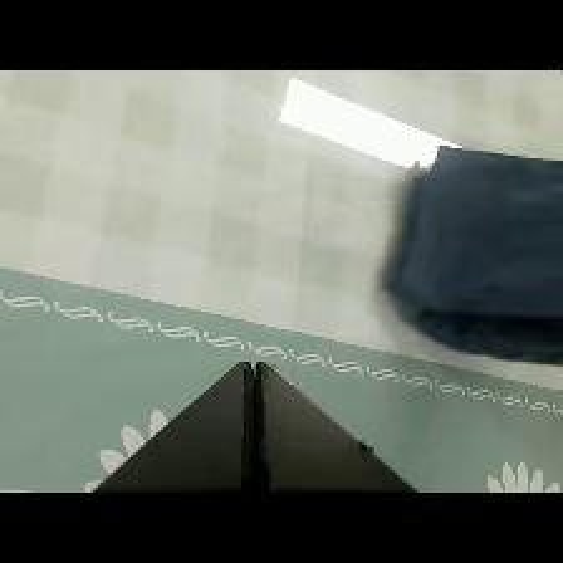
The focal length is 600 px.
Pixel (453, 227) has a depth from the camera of 54.8 centimeters.
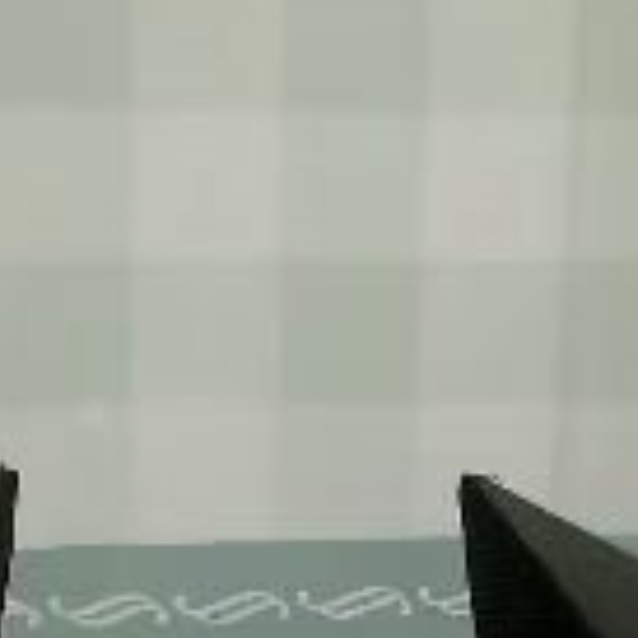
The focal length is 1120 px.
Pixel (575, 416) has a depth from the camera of 32.3 centimeters.
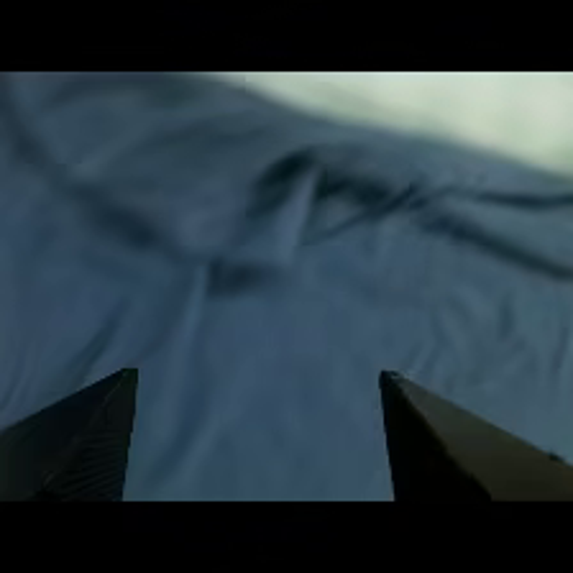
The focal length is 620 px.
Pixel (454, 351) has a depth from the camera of 45.9 centimeters.
